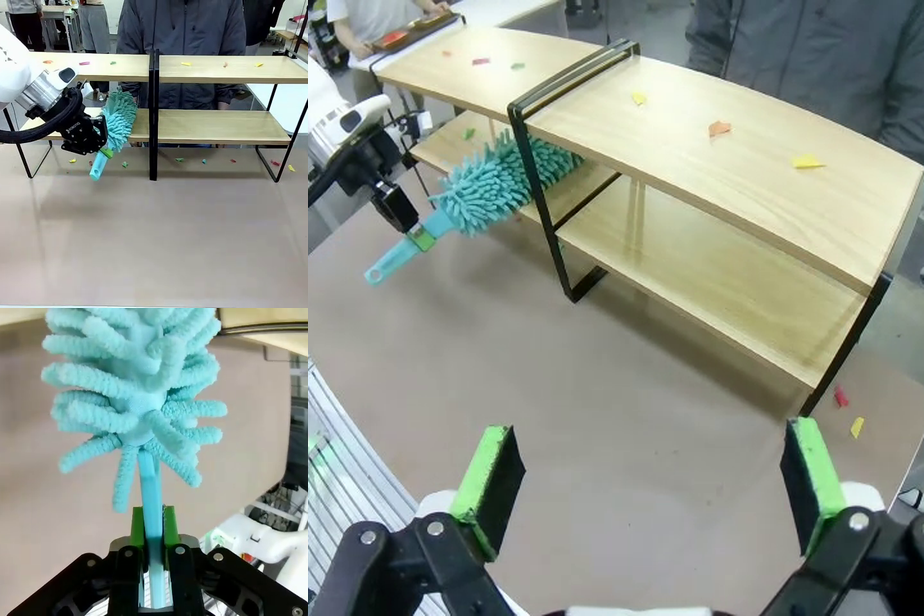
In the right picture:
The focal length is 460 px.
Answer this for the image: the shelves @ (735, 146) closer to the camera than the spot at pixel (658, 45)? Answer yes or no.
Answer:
Yes
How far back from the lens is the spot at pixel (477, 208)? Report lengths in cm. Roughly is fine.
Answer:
62 cm
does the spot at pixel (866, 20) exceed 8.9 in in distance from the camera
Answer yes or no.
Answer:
Yes
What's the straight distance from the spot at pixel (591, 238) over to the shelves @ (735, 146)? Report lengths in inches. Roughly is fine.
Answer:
10 in
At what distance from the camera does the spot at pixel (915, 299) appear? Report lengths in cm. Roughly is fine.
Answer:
165 cm
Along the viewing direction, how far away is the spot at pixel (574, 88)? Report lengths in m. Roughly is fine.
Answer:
0.52 m
